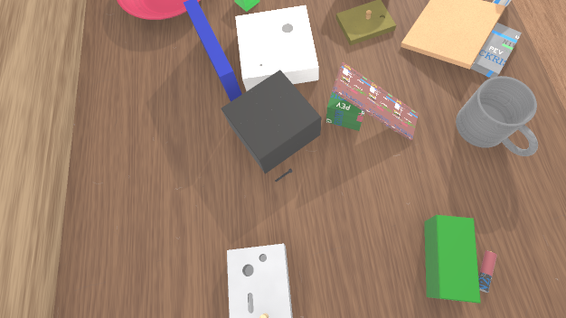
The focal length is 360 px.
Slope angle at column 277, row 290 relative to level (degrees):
0
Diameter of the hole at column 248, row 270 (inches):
0.6
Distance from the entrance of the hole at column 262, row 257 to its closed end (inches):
0.5
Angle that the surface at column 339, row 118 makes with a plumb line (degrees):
0
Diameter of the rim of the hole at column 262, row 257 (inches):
0.4
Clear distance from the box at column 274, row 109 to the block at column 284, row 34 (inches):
0.4
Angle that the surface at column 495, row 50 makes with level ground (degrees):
0
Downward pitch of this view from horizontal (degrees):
71
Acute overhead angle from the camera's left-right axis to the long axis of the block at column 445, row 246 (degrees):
83
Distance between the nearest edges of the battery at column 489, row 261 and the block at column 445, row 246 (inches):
0.6
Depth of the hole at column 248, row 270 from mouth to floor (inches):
0.8
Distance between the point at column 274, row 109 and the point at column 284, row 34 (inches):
6.0
